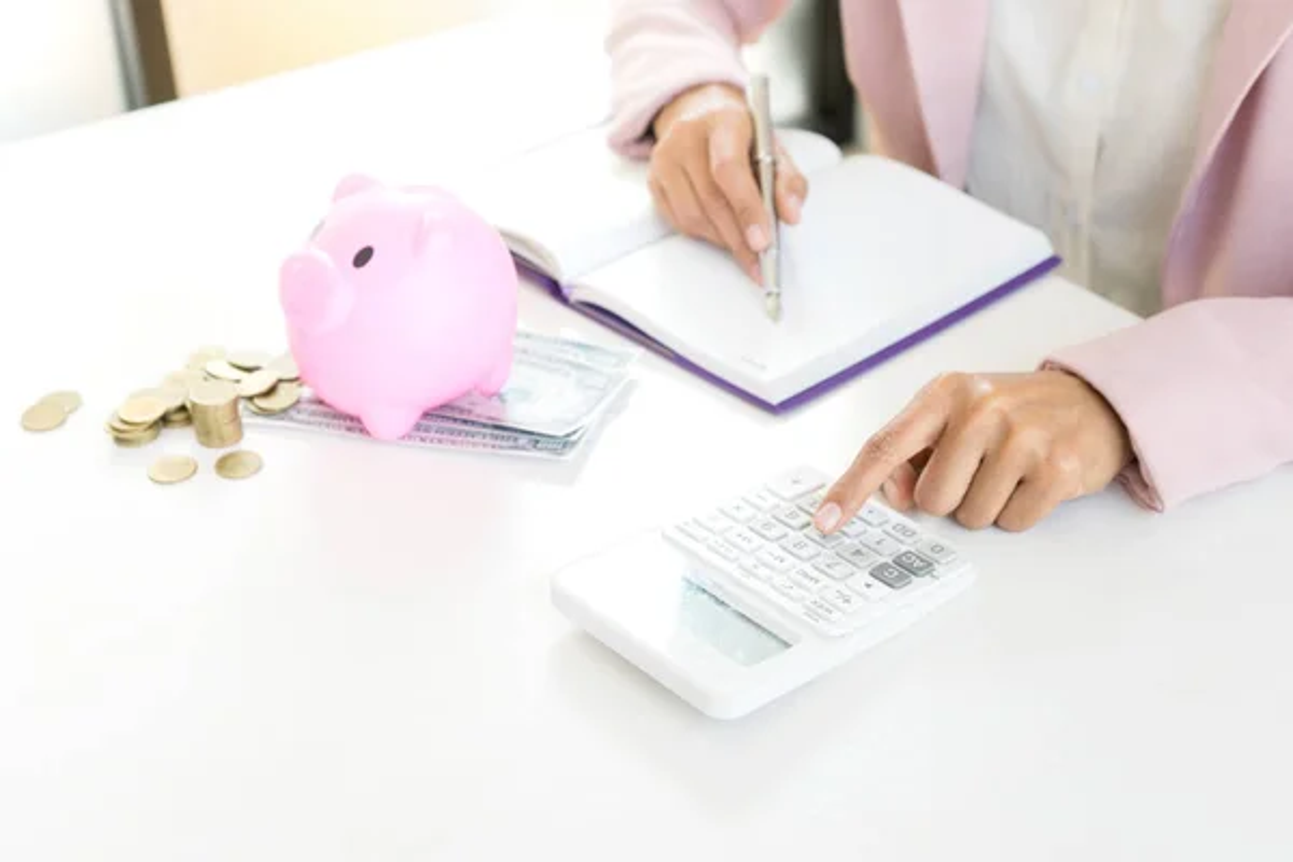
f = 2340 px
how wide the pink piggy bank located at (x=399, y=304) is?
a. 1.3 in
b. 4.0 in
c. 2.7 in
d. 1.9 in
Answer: b
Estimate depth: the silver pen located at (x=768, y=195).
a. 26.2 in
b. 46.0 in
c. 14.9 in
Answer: b
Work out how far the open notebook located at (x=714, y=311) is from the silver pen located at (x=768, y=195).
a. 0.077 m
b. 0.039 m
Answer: a
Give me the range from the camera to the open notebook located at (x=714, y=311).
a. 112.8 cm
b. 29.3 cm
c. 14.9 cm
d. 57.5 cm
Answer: a
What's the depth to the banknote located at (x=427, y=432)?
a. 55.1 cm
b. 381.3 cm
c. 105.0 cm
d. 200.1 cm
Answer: c
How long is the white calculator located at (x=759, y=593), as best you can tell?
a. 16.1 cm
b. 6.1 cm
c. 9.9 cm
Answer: a
